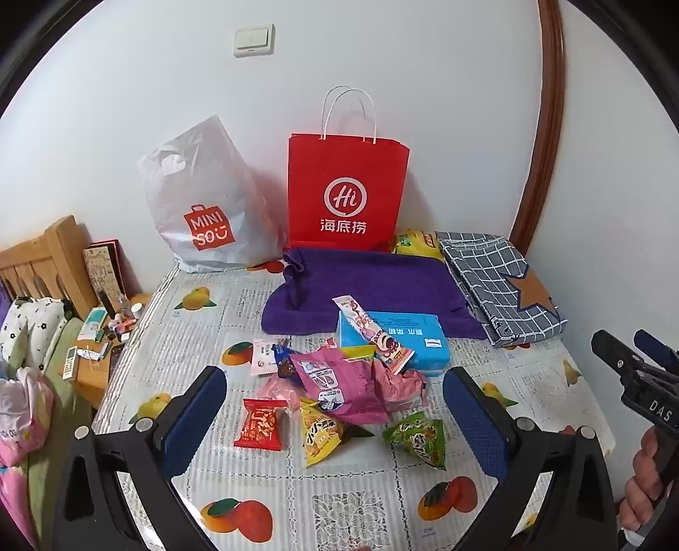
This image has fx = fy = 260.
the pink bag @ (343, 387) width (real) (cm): 7.0
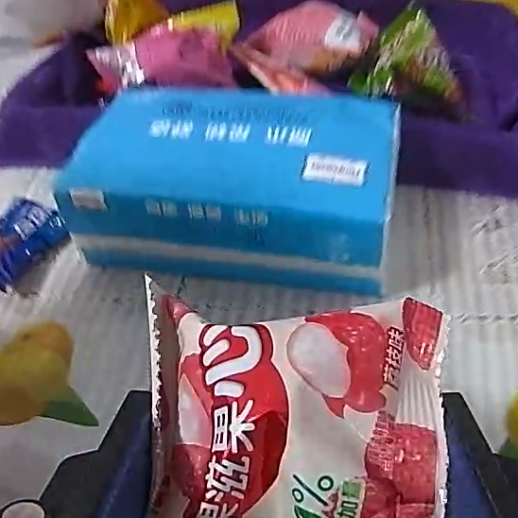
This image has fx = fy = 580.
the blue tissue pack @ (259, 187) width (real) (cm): 9.3
